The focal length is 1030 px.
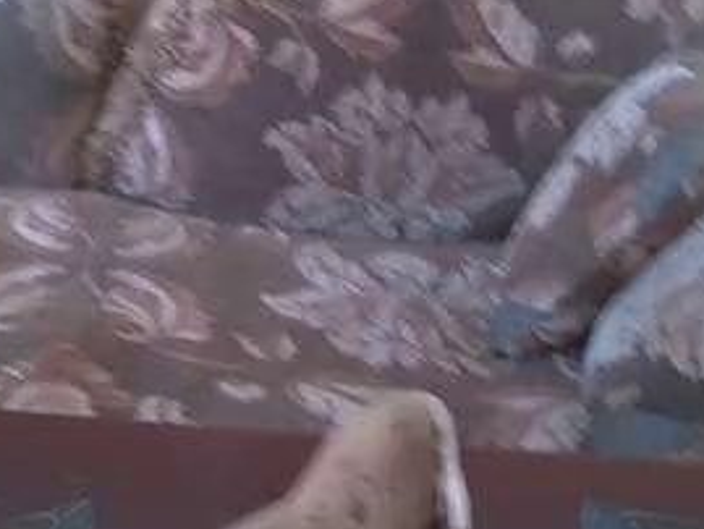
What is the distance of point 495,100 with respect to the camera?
1.211 m

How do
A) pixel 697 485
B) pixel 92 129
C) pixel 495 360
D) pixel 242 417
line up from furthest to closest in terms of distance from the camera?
pixel 92 129, pixel 495 360, pixel 242 417, pixel 697 485

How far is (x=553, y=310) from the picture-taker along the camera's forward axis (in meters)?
1.018

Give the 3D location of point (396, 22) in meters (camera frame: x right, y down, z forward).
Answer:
(0.050, -0.277, 1.184)

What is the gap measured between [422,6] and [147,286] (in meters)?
0.449

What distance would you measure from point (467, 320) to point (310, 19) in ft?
1.262

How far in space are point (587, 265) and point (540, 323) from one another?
8.3 cm

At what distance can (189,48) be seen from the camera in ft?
3.831

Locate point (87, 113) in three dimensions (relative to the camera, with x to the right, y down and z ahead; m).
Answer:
(-0.323, -0.184, 1.236)

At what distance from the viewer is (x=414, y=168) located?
121.9 centimetres

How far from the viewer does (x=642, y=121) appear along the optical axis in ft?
3.330

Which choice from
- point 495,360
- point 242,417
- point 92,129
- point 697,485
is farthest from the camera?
point 92,129

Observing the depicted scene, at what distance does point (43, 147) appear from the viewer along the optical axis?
4.008 feet

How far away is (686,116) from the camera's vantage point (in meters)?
0.970

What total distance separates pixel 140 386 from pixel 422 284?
0.390m

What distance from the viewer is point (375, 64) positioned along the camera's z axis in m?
1.190

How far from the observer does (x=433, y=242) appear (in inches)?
49.47

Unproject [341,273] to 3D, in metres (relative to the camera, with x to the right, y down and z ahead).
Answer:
(-0.013, 0.011, 1.169)

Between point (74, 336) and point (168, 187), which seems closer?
point (74, 336)

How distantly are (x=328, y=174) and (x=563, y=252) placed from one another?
0.320 m

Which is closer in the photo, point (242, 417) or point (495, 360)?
point (242, 417)

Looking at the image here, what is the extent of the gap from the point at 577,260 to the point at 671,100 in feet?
0.614
